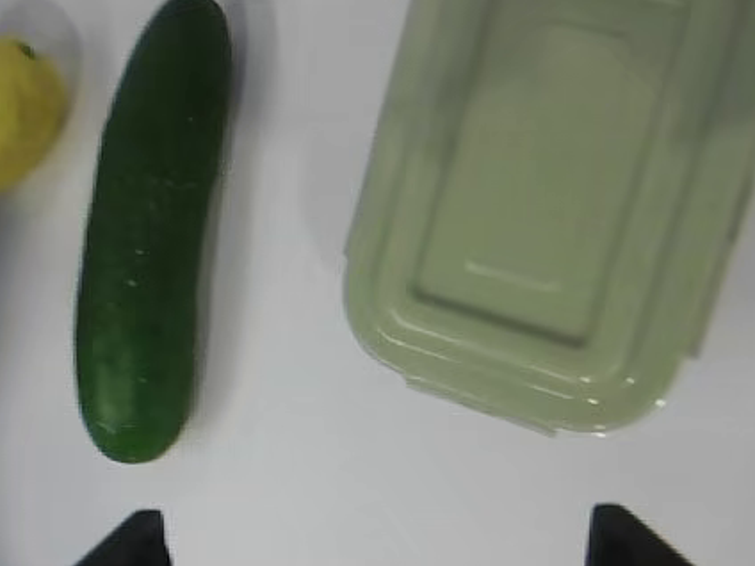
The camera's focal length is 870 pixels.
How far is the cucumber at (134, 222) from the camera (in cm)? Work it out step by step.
Actual size ≈ 4.2 cm
Edges: (89, 217), (207, 231)
Apparent size = √((207 − 89)² + (231 − 217)²) = 119 px
Distance from the camera = focal length × actual size ÷ apparent size = 870 × 4.2 ÷ 119 = 30.7 cm
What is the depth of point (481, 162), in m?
0.250
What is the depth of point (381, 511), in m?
0.327
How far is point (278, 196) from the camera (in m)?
0.336
